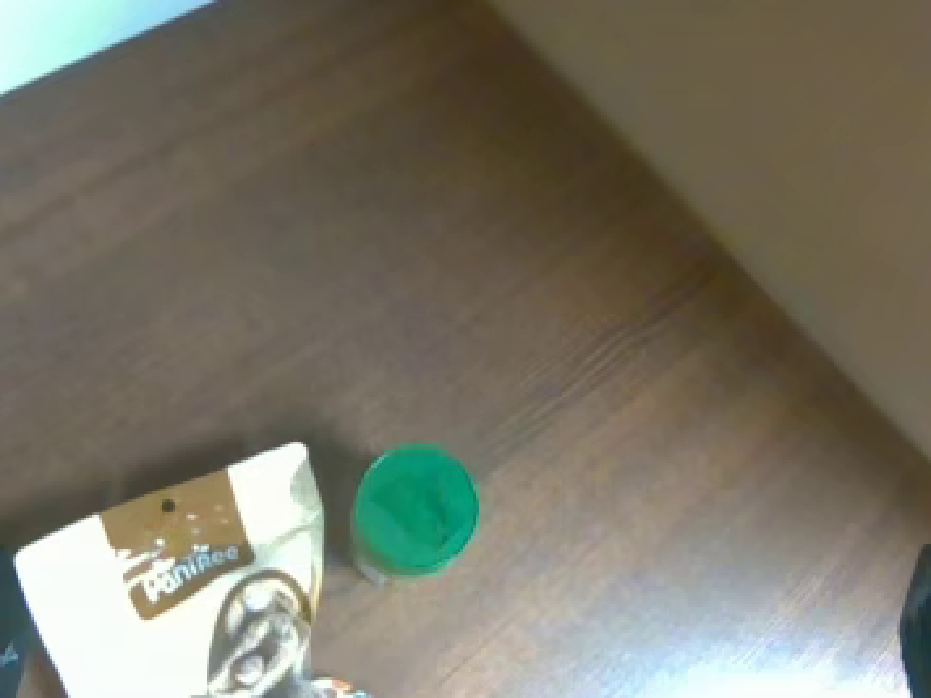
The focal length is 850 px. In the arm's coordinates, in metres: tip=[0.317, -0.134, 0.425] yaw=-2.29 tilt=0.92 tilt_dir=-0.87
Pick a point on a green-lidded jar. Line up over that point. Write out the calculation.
Green-lidded jar: pixel (417, 495)
Going straight down, the gripper lands at: (327, 686)
Error right in the image ≈ 0.039 m
Error up in the image ≈ 0.092 m
Image right, in the arm's axes = (cos(yaw), sin(yaw)) = (cos(-2.29), sin(-2.29)) = (-0.659, -0.752)
Image up, in the arm's axes = (-sin(yaw), cos(yaw)) = (0.752, -0.659)
Move = error right × image right + error up × image up = 0.039 × (-0.659, -0.752) + 0.092 × (0.752, -0.659) = (0.043, -0.090) m
Goal = tip + move = (0.317, -0.134) + (0.043, -0.090) = (0.360, -0.224) m
Distance to move = √(0.043² + (-0.090)²) = 0.100 m
Lined up before moving (within 0.02 m)? 0.100 ≥ 0.02, so no
